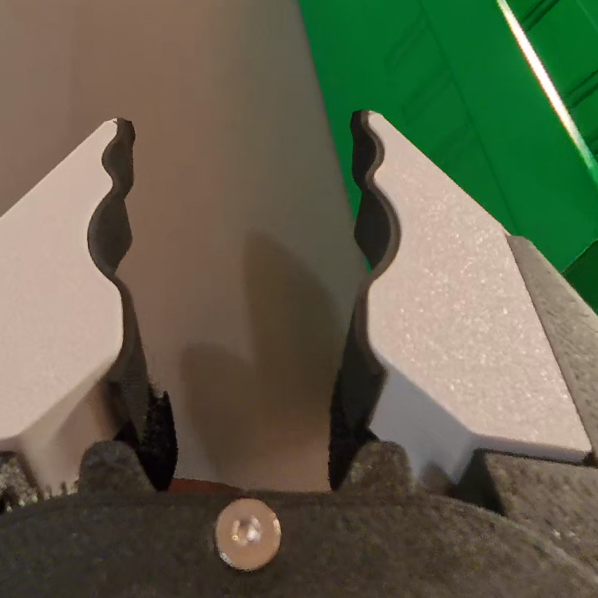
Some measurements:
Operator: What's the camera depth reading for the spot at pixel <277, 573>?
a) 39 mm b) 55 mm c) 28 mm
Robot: b
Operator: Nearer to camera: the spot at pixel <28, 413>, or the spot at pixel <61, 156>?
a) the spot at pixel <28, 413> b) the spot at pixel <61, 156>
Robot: a
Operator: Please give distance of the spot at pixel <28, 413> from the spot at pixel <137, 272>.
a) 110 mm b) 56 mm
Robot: a
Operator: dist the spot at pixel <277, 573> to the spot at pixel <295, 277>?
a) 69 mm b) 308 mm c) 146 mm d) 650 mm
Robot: c
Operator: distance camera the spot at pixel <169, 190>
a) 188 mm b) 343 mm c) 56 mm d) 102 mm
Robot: a
